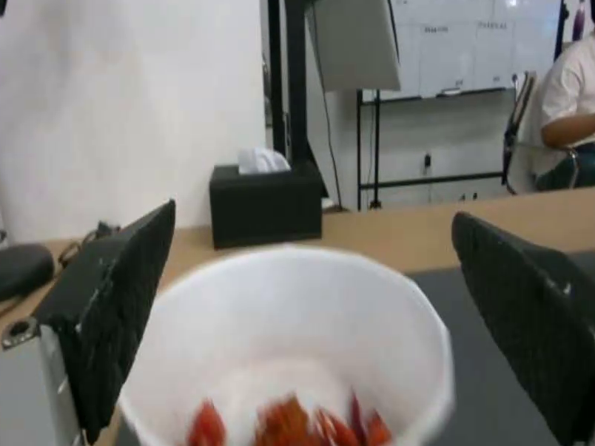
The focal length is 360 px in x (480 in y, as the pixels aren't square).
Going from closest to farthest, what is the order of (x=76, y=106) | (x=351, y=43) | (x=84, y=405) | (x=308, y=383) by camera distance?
(x=84, y=405) < (x=308, y=383) < (x=76, y=106) < (x=351, y=43)

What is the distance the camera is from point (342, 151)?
10.490ft

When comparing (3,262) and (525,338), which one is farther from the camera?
(3,262)

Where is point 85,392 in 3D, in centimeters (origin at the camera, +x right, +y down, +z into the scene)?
(-4.7, 2.8, 7.8)

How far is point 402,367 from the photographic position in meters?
0.29

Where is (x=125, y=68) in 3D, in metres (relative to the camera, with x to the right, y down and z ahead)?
(-0.338, -0.228, 0.692)

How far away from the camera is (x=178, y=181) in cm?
75.3

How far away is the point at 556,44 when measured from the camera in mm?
3134

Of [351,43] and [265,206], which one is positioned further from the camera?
[351,43]

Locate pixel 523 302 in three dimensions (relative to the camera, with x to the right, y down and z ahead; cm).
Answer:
(5.8, 1.5, 9.4)

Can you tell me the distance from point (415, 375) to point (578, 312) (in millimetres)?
207

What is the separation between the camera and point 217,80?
28.36 inches

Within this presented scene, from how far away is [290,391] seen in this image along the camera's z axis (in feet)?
1.13

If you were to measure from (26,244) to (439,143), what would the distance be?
3.24m

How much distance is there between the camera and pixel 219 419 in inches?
11.76

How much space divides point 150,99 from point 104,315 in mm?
702

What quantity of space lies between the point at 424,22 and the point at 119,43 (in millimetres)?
2789

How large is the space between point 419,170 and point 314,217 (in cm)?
287.9

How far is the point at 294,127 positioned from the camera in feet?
2.94

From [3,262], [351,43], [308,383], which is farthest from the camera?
[351,43]

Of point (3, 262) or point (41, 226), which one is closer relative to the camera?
point (3, 262)

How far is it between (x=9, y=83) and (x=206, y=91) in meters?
0.38

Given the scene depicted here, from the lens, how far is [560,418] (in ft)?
0.27
